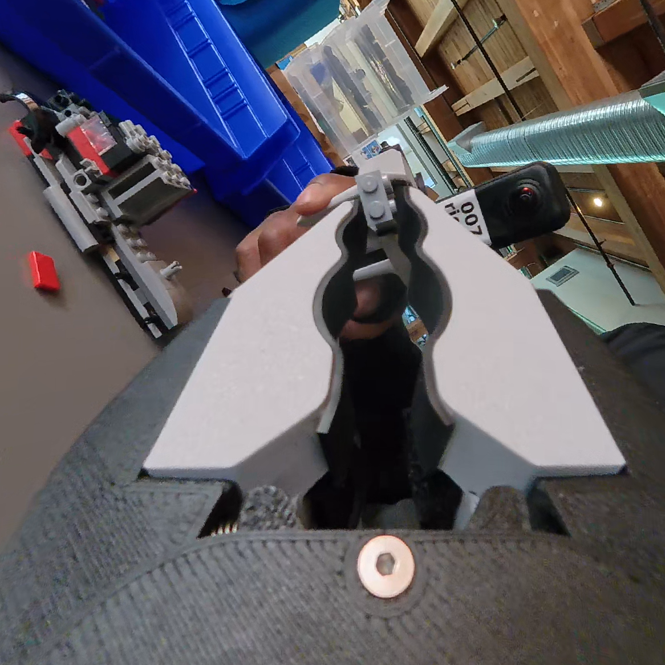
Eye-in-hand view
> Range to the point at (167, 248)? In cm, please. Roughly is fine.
I'd estimate 29 cm.
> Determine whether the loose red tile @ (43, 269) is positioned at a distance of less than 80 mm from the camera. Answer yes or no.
no
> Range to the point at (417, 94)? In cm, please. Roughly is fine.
The point at (417, 94) sits about 169 cm away.
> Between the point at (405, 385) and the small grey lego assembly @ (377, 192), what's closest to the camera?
The small grey lego assembly @ (377, 192) is closer.
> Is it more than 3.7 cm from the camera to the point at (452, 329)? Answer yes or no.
yes
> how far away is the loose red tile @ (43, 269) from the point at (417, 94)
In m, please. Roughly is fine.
Somewhere around 1.84 m.
